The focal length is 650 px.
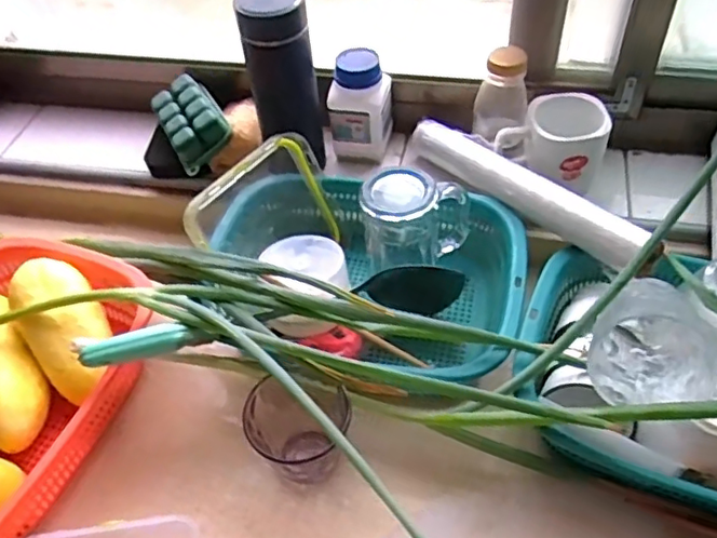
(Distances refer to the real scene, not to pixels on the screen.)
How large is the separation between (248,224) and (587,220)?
356 millimetres

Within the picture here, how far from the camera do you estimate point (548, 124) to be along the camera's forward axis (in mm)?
708

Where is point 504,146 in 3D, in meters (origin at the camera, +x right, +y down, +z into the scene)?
(0.167, -0.140, 0.739)

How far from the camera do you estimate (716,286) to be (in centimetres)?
52.9

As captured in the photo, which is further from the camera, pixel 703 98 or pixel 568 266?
pixel 703 98

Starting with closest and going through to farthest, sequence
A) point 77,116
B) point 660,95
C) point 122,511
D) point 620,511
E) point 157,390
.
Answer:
point 620,511 → point 122,511 → point 157,390 → point 660,95 → point 77,116

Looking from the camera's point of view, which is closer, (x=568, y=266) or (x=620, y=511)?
(x=620, y=511)

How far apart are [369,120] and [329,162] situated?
8.6 centimetres

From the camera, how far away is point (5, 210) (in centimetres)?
92.0

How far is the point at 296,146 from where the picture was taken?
678 mm

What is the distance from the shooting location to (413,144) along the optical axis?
2.527ft

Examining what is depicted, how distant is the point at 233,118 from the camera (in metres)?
0.757

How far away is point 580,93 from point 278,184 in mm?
343

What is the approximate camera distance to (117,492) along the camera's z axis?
0.589 meters

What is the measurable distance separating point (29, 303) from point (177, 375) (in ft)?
0.507

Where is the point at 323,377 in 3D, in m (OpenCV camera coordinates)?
(-0.030, 0.094, 0.560)

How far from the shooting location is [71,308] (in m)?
0.625

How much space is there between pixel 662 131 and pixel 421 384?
1.430 ft

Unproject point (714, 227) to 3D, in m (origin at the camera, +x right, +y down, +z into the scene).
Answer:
(0.353, -0.041, 0.644)

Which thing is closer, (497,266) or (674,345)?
(674,345)

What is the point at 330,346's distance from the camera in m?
0.639

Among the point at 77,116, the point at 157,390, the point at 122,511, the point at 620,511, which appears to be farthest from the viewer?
the point at 77,116

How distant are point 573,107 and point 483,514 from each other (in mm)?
426
